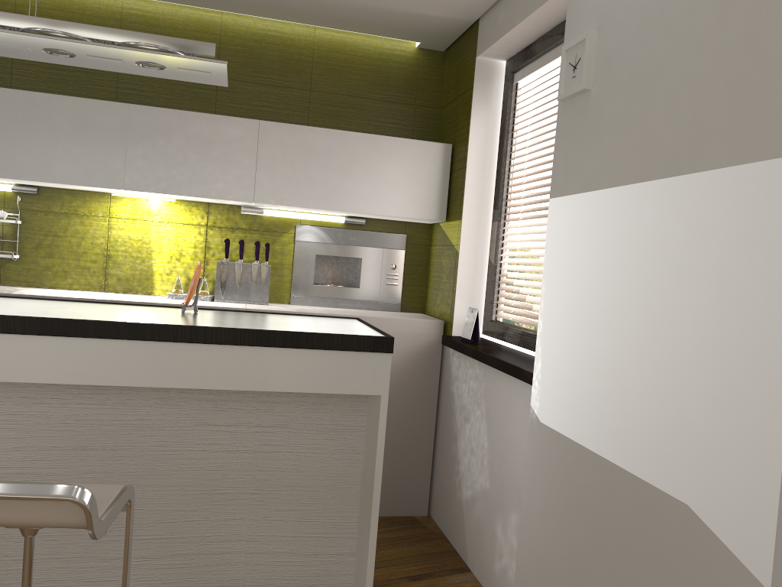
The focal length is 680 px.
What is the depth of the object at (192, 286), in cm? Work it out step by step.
Opposite edges: (201, 264), (184, 310)
True size ≈ 18.6 cm
Apparent size = √((201 - 184)² + (310 - 264)²) = 49 px
Distance from the camera = focal length × true size / apparent size = 680 × 18.6 / 49 = 258.1 cm
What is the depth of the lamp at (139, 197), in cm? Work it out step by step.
Opposite edges: (111, 195), (176, 199)
True size ≈ 36.1 cm
Apparent size = √((176 - 111)² + (199 - 195)²) = 65 px
Distance from the camera = focal length × true size / apparent size = 680 × 36.1 / 65 = 377.7 cm
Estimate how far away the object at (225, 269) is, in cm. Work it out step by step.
Opposite edges: (227, 238), (221, 299)
True size ≈ 33.5 cm
Apparent size = √((227 - 221)² + (299 - 238)²) = 61 px
Distance from the camera = focal length × true size / apparent size = 680 × 33.5 / 61 = 373.4 cm
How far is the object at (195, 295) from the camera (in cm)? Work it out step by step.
Opposite edges: (200, 277), (193, 312)
True size ≈ 13.2 cm
Apparent size = √((200 - 193)² + (312 - 277)²) = 36 px
Distance from the camera = focal length × true size / apparent size = 680 × 13.2 / 36 = 249.3 cm
